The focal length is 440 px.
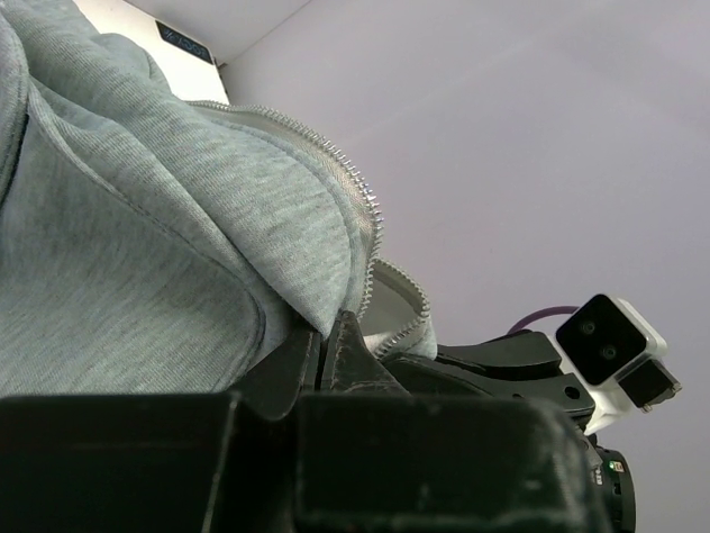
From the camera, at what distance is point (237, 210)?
0.401 ft

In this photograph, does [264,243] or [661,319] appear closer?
[264,243]

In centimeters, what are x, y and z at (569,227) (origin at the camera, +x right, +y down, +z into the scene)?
(27.9, -5.1, 57.9)

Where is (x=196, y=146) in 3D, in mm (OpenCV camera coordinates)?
(-46, -34, 126)

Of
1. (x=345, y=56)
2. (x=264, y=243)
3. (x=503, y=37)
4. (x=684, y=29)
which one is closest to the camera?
(x=264, y=243)

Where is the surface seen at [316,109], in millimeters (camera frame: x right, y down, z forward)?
(-64, -257, 724)

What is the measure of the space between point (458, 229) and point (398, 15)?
33.4 cm

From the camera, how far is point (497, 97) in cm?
60.8

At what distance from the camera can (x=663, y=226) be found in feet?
1.752

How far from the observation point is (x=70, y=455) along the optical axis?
31 mm

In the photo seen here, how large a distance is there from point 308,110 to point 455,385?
0.633 metres

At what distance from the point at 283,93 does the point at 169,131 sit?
2.216 feet

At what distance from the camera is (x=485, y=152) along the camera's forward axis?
61.8cm

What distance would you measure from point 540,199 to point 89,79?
0.565 m

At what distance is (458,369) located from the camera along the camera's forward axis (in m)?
0.201

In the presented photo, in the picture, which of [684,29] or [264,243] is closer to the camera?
[264,243]

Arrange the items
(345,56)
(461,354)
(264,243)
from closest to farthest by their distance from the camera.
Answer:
(264,243)
(461,354)
(345,56)

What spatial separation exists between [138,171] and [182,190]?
1.4 cm

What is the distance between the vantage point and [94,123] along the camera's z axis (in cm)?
13.0

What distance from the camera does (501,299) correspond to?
0.619 meters

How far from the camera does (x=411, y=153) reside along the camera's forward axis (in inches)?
26.06

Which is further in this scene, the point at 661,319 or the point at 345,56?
the point at 345,56

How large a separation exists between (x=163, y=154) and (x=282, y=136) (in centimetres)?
3.8
